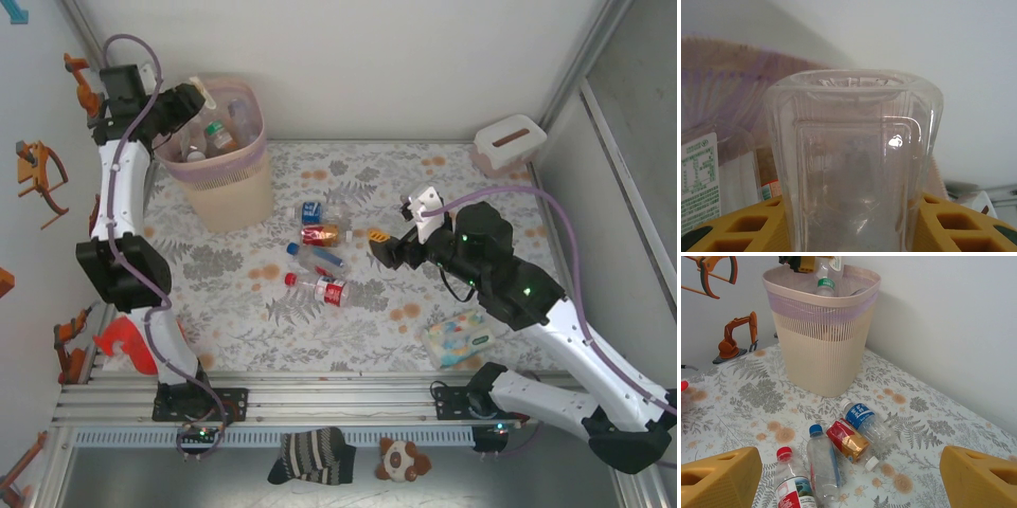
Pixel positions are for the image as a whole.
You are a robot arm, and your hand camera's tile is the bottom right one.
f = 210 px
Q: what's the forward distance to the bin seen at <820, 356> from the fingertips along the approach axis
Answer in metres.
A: Estimated 0.407 m.
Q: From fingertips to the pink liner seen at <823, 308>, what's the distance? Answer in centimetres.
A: That's about 36.3 cm.
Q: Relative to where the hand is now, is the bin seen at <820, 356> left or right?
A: My answer: left.
